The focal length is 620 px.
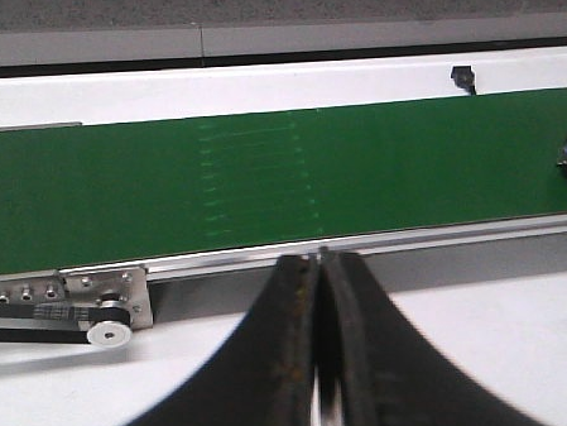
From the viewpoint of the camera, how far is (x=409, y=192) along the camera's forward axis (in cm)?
45.7

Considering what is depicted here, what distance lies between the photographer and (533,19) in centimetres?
70.2

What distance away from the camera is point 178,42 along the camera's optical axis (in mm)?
669

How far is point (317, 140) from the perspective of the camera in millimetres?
498

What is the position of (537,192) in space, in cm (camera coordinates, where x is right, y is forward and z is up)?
(18.9, 45.5, 1.5)

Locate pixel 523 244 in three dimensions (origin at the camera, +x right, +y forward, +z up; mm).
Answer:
(199, 512, -26)

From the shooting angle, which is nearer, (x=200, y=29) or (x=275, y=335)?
(x=275, y=335)

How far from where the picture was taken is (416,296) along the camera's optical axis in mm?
479

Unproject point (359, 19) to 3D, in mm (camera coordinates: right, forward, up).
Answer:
(84, 669, 214)

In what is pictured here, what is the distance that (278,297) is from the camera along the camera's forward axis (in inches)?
4.02

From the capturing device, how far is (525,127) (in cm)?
50.8

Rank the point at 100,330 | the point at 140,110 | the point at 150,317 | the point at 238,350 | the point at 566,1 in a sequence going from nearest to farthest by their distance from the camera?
the point at 238,350
the point at 100,330
the point at 150,317
the point at 140,110
the point at 566,1

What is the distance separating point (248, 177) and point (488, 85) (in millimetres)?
348

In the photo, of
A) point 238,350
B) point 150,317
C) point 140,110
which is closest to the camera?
point 238,350

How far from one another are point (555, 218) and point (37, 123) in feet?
1.575

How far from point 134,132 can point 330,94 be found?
0.787ft

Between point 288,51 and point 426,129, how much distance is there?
0.816 feet

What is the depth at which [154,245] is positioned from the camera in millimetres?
424

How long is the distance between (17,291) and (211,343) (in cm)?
13.2

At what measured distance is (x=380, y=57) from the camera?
714mm

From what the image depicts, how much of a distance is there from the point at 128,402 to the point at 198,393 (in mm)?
375

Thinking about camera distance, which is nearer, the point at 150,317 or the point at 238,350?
the point at 238,350

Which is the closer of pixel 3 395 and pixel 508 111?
pixel 3 395
